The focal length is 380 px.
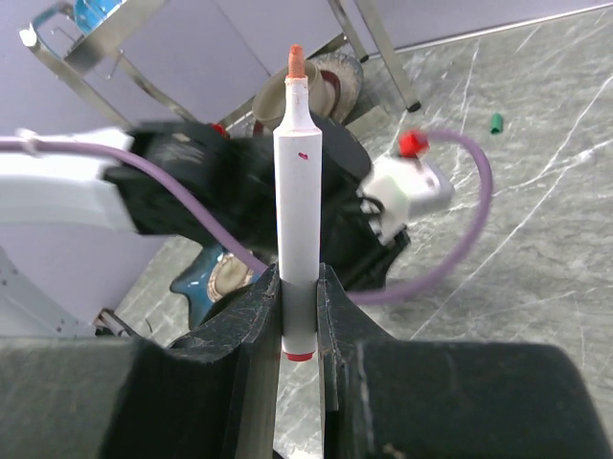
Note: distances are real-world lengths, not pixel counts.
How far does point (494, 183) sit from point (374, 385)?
484mm

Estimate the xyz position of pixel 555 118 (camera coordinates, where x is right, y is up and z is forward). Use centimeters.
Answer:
(30.2, 13.7, 46.5)

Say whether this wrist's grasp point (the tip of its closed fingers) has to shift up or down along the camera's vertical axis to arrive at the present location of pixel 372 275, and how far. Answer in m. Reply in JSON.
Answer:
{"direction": "down", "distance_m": 0.027}

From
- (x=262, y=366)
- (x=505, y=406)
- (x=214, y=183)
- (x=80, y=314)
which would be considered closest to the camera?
(x=505, y=406)

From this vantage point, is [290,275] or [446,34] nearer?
[290,275]

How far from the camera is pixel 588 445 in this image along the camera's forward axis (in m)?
0.029

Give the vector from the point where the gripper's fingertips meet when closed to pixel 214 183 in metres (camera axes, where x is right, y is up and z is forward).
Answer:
(-0.061, 0.048, 0.103)

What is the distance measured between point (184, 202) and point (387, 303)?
287 mm

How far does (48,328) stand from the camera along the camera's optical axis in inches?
16.25

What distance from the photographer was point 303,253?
0.388 ft

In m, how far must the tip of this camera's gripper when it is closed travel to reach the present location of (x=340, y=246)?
0.182

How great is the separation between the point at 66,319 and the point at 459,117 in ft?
1.945

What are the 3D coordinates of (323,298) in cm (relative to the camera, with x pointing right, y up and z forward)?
(0.3, -2.0, 10.6)

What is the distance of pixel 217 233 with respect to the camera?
0.245 meters

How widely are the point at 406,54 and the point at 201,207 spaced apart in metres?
0.651

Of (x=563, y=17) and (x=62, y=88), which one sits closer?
(x=563, y=17)

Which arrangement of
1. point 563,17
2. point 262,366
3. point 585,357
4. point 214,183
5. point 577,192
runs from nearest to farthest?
point 262,366 → point 214,183 → point 585,357 → point 577,192 → point 563,17

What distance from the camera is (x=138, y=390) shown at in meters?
0.033

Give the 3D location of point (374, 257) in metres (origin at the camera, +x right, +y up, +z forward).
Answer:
(0.056, -0.027, 0.342)

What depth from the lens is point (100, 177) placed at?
9.41 inches

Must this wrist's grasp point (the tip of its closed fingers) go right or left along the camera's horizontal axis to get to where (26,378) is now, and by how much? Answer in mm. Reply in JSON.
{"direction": "left", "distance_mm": 20}

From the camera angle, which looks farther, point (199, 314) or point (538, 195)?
point (199, 314)

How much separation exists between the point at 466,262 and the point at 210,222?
0.300 meters

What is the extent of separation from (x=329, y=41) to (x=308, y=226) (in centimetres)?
84.3

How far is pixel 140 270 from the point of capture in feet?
2.782

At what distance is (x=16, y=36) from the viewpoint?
0.643m

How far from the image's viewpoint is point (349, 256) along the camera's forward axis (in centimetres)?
33.7
